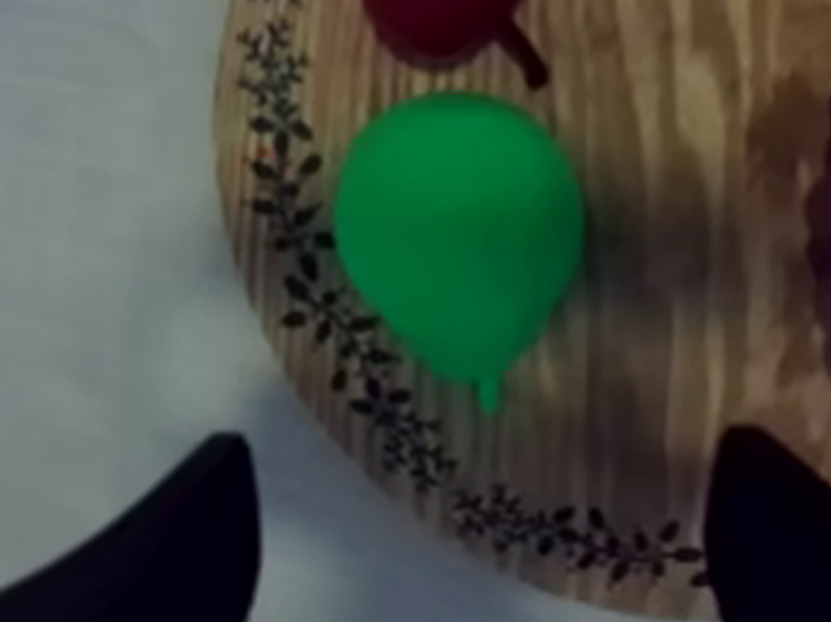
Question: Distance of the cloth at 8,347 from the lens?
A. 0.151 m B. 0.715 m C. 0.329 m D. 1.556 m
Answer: C

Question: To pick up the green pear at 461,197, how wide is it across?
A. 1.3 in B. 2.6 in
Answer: B

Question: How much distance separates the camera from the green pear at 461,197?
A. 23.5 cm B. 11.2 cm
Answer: A

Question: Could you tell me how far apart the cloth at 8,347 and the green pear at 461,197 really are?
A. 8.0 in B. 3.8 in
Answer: A

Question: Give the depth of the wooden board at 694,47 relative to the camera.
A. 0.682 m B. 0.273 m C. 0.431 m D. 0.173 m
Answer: B

